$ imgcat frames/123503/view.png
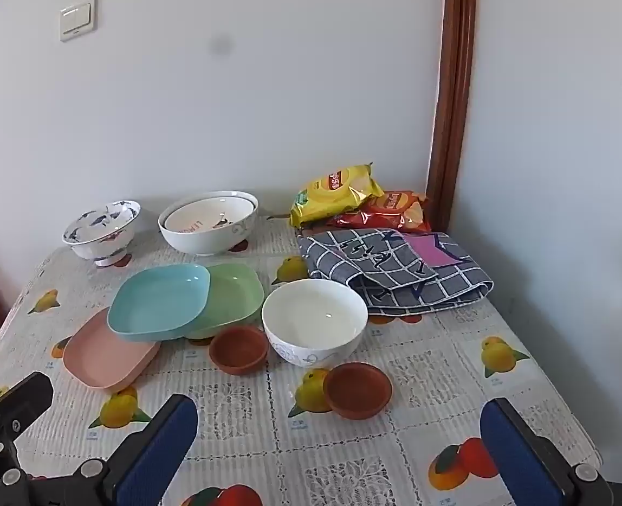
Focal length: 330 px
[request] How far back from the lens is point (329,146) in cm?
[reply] 72.8
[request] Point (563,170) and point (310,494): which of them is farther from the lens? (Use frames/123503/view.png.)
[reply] point (563,170)
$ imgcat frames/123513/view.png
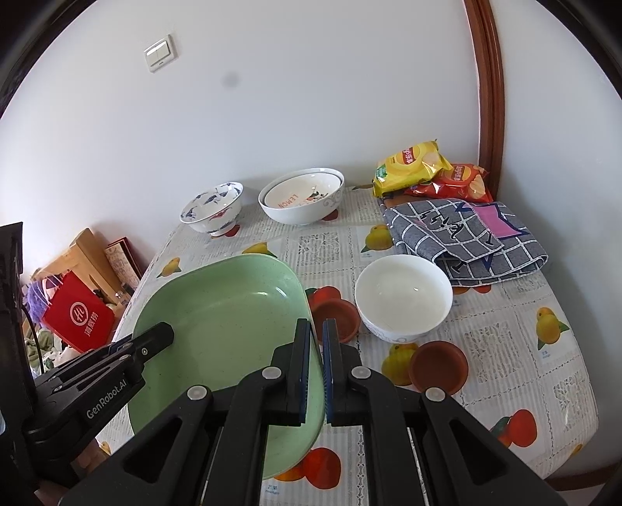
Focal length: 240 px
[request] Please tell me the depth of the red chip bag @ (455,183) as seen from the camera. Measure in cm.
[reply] 42.3
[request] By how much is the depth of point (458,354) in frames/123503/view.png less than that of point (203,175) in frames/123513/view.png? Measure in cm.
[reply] 21.4
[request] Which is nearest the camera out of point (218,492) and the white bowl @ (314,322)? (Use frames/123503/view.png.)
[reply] point (218,492)
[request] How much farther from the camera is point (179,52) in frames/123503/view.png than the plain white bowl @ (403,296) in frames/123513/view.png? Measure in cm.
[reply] 24.7
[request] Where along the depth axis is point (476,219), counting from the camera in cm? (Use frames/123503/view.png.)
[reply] 68.7
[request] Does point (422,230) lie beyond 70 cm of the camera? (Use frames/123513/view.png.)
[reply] Nope
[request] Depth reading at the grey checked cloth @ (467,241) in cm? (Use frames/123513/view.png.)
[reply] 34.4
